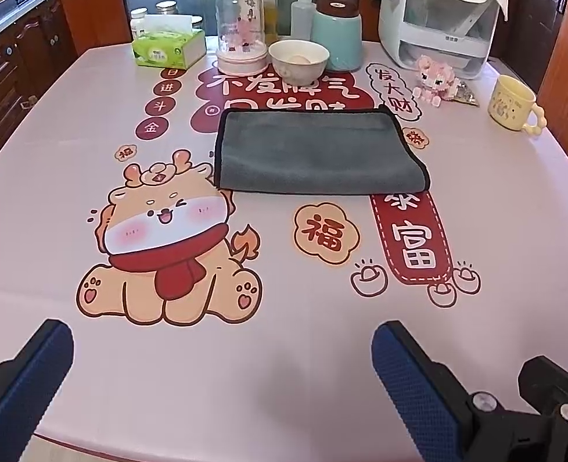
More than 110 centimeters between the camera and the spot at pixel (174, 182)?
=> Nope.
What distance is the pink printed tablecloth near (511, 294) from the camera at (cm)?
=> About 39.4 centimeters.
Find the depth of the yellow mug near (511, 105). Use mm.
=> About 578 millimeters.
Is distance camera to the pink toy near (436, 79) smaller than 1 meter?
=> Yep.
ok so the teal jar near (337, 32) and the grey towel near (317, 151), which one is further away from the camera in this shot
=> The teal jar.
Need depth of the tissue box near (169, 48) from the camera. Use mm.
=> About 635 millimeters.
